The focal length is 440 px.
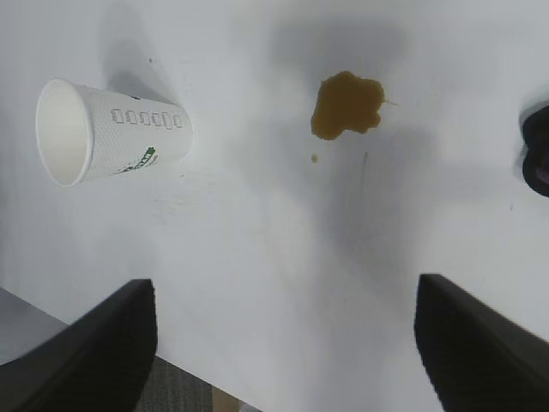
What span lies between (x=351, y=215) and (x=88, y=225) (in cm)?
33.4

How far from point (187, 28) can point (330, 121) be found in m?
0.17

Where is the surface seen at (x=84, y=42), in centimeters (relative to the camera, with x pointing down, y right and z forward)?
(-17.4, -21.5, 48.7)

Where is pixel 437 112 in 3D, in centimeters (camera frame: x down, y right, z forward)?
(-5.7, 10.4, 29.1)

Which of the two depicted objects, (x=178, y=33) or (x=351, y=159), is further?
(x=178, y=33)

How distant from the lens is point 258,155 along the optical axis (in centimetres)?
37.3

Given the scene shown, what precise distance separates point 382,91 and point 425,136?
44 mm

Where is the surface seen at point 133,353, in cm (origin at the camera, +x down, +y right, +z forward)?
(3.6, -3.4, 10.4)

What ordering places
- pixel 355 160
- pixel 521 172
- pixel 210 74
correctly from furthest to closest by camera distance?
pixel 210 74
pixel 355 160
pixel 521 172

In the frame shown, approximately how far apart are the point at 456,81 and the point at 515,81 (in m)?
0.03

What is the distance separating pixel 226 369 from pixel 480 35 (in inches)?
13.84

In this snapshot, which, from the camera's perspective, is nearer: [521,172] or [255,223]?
[521,172]

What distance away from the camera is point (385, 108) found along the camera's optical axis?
0.31 m

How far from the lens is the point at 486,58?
271 mm

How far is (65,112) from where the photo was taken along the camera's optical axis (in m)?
0.31

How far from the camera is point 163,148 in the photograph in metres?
0.38

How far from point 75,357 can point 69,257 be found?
1.697ft

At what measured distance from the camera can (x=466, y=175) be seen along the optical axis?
286 mm

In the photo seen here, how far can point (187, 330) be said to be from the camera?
448 mm

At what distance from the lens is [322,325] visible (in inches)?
14.15

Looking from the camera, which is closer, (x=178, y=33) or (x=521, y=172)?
(x=521, y=172)

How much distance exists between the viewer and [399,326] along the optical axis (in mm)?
325

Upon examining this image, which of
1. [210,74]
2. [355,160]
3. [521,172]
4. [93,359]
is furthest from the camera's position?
[210,74]
